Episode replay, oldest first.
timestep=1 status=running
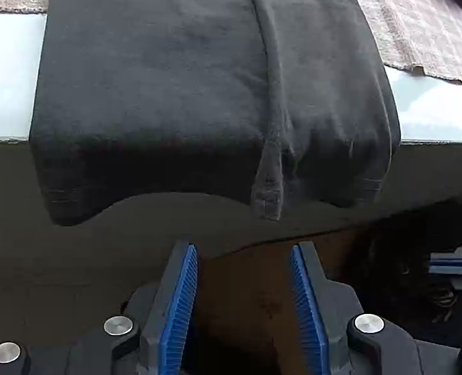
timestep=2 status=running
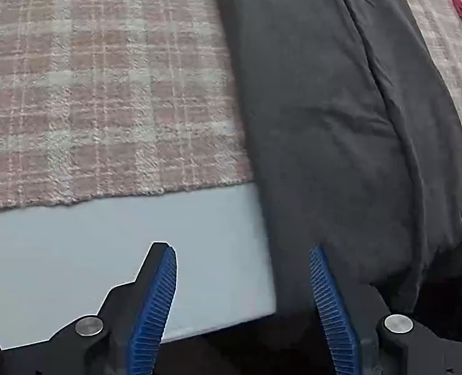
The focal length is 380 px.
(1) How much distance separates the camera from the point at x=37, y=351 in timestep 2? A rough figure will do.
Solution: 7 cm, roughly.
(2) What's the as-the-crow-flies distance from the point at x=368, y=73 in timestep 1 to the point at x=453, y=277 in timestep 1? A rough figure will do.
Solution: Roughly 15 cm in a straight line.
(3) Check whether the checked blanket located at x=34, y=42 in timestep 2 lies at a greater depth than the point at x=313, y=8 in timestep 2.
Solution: no
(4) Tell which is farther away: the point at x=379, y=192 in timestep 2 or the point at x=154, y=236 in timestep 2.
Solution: My answer is the point at x=379, y=192 in timestep 2.
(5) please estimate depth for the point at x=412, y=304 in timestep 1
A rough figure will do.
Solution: I'd estimate 68 cm.
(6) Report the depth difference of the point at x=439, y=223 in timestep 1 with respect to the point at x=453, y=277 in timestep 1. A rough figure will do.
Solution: It's 55 cm deeper.
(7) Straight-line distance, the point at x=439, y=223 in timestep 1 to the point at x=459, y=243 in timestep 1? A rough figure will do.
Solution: Approximately 7 cm.
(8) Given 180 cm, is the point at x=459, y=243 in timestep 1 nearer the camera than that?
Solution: yes
